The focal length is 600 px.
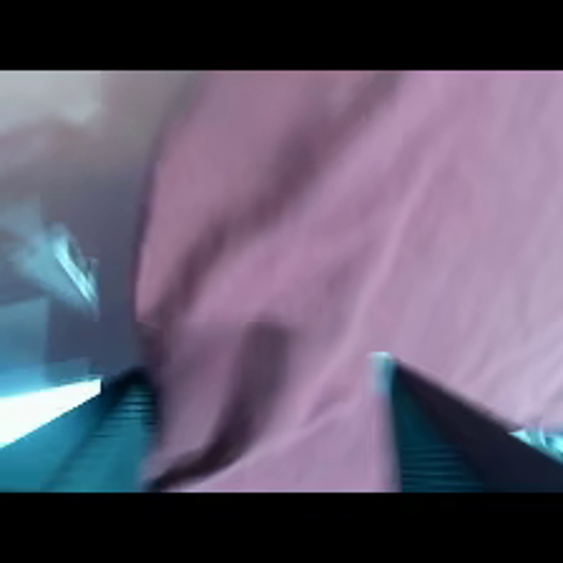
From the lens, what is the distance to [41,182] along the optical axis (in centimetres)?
14.4

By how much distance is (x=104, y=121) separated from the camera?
0.474 feet

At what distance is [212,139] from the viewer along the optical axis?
161 millimetres

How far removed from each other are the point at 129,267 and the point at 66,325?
0.024m

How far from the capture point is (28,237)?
0.494 feet

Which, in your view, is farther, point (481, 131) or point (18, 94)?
point (481, 131)

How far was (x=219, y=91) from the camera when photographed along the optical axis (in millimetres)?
155

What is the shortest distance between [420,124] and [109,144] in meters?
0.103

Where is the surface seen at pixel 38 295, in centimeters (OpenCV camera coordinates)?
(-6.0, 0.1, 16.1)

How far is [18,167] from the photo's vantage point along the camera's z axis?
0.140 meters

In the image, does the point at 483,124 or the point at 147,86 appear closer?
the point at 147,86

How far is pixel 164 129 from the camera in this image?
15.3cm

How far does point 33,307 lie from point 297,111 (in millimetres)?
91

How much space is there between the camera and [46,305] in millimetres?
164

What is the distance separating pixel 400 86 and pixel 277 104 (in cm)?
4.4

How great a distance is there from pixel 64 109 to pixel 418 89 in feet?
0.358

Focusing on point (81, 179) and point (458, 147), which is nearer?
point (81, 179)

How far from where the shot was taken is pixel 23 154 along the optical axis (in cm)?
13.8

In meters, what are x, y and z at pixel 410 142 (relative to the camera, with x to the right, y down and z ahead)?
(0.049, -0.049, 0.198)

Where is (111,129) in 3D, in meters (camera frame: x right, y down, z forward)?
(-0.036, -0.039, 0.146)

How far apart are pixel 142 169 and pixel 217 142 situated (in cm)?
2.2
